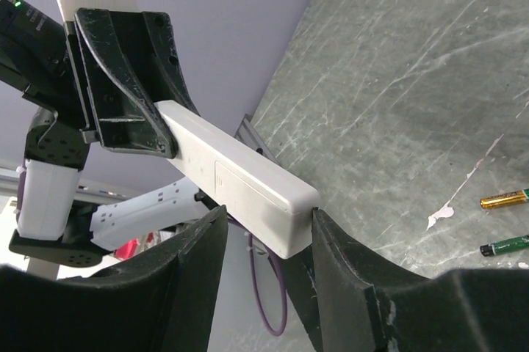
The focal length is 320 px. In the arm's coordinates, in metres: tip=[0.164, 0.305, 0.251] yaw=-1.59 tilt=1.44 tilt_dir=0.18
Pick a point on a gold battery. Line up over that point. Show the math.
Gold battery: pixel (528, 194)
Going straight down, the gripper lands at: (268, 214)
Offset right in the image: about 0.037 m
Offset up in the image: about 0.052 m
Image right, in the arm's axes = (cos(yaw), sin(yaw)) = (cos(-1.59), sin(-1.59)) = (-0.019, -1.000)
Image up, in the arm's axes = (-sin(yaw), cos(yaw)) = (1.000, -0.019)
Move = offset right * image right + offset up * image up = 0.037 * (-0.019, -1.000) + 0.052 * (1.000, -0.019) = (0.051, -0.038) m
New position = tip + move = (0.164, 0.305) + (0.051, -0.038) = (0.215, 0.267) m
Length of the move = sqrt(0.051^2 + (-0.038)^2) = 0.064 m
Already lined up (within 0.02 m)? 0.064 >= 0.02, so no
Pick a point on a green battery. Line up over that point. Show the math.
Green battery: pixel (518, 243)
Going straight down, the gripper lands at: (268, 214)
Offset right in the image: about 0.018 m
Offset up in the image: about 0.015 m (measured in the arm's xy plane; from this camera angle, the point appears below the landing spot)
Image right, in the arm's axes = (cos(yaw), sin(yaw)) = (cos(-1.59), sin(-1.59)) = (-0.019, -1.000)
Image up, in the arm's axes = (-sin(yaw), cos(yaw)) = (1.000, -0.019)
Move = offset right * image right + offset up * image up = 0.018 * (-0.019, -1.000) + 0.015 * (1.000, -0.019) = (0.015, -0.018) m
New position = tip + move = (0.164, 0.305) + (0.015, -0.018) = (0.179, 0.287) m
Length of the move = sqrt(0.015^2 + (-0.018)^2) = 0.023 m
Already lined up (within 0.02 m)? 0.023 >= 0.02, so no
